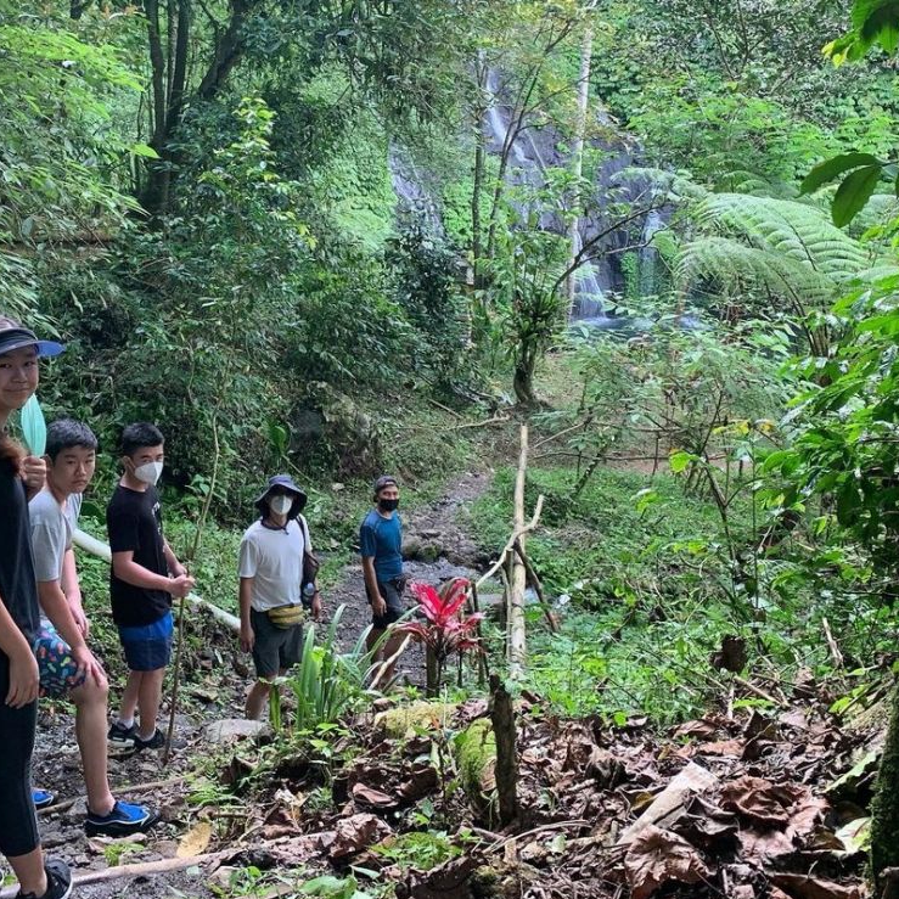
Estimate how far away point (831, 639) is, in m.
3.426
